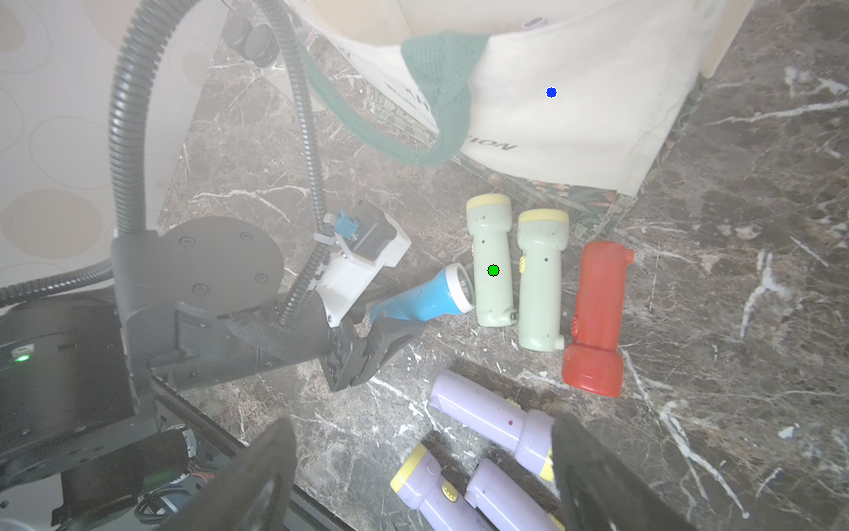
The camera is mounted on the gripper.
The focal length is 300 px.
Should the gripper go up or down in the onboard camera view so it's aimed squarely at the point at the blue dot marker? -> Up.
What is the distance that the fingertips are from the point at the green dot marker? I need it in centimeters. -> Roughly 21 cm.
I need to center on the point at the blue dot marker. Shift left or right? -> Right.
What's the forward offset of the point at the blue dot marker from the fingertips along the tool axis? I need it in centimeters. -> Roughly 9 cm.
